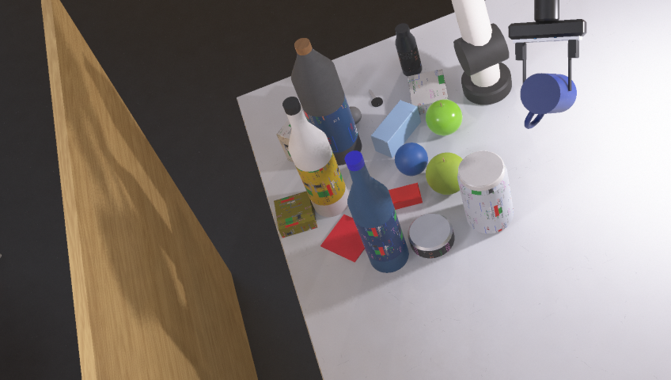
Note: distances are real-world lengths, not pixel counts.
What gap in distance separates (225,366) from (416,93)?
2.408ft

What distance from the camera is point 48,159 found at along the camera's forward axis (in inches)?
120.68

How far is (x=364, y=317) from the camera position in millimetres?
1669

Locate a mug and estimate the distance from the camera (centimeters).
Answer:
(546, 96), 148.8 centimeters

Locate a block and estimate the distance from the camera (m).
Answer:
[396, 128], 1.857 m

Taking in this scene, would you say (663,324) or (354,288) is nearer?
(663,324)

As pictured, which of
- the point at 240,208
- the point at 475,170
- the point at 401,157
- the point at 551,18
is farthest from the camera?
the point at 240,208

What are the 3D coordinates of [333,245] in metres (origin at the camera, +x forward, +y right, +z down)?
(1.779, -0.004, 0.109)

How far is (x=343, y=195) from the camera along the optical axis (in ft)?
5.916

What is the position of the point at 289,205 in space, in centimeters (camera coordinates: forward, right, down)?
(183.4, -9.3, 3.1)

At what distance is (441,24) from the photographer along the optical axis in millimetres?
2082

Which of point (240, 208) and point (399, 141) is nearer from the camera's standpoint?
point (399, 141)

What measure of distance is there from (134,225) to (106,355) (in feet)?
1.557

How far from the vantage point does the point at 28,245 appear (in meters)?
2.850

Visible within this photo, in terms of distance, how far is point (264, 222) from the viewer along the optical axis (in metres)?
2.674

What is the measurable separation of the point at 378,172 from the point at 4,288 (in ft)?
4.779

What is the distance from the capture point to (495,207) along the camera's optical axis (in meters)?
1.642

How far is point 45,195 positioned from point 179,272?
47.91 inches

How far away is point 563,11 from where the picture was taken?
201.1 centimetres
